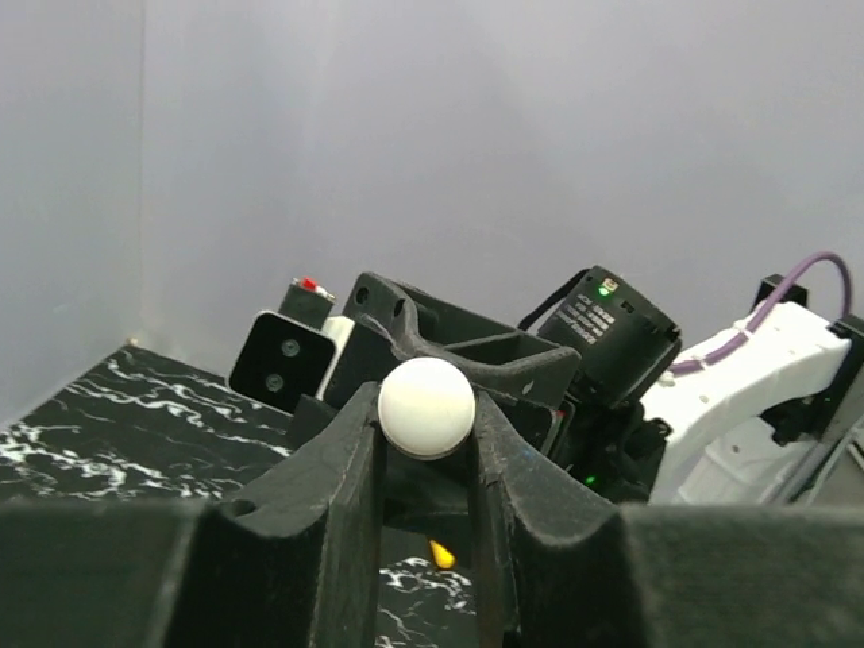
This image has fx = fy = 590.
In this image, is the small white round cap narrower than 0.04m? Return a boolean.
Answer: true
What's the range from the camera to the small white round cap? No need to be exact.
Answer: approx. 0.11m
